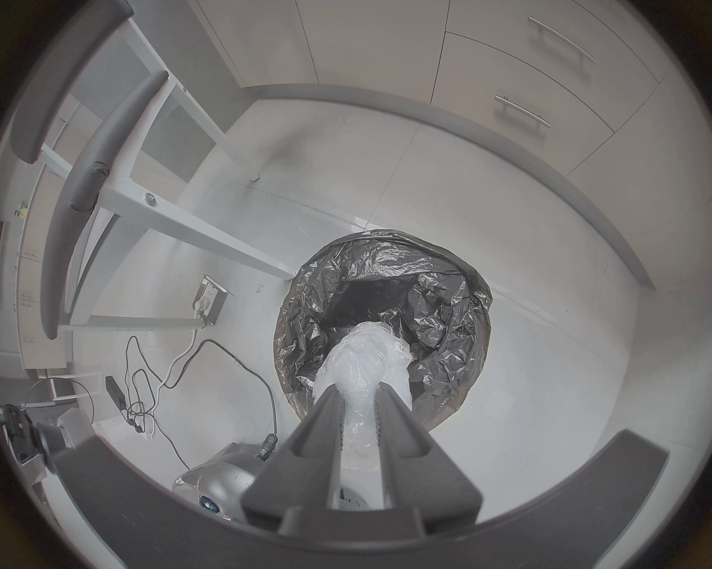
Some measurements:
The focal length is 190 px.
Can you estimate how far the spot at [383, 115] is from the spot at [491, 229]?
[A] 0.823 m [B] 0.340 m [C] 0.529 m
[C] 0.529 m
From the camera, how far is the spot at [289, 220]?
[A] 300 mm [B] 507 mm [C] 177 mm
[B] 507 mm
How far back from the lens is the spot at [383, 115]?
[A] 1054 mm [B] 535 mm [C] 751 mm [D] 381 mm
[B] 535 mm
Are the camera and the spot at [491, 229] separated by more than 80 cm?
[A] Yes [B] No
[B] No
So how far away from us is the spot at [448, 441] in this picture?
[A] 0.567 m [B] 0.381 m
[B] 0.381 m
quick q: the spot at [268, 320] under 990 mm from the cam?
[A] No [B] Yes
[B] Yes
